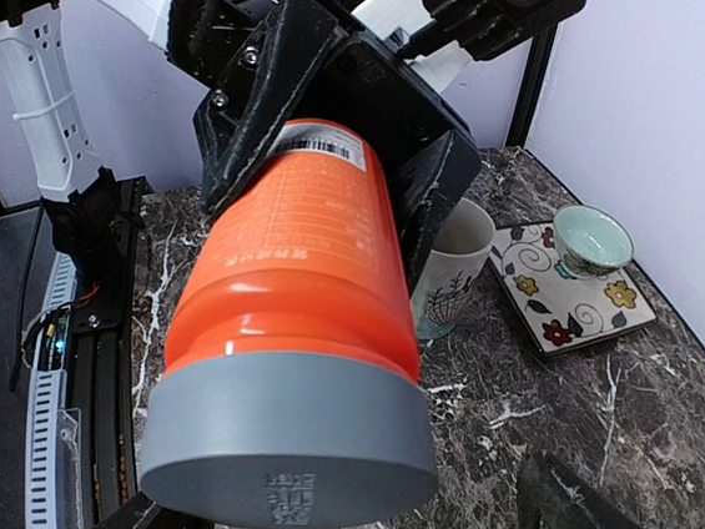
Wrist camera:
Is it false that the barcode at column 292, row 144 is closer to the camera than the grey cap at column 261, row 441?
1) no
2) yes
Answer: 2) yes
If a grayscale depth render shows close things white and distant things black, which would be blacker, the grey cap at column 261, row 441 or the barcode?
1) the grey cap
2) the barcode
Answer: 2) the barcode
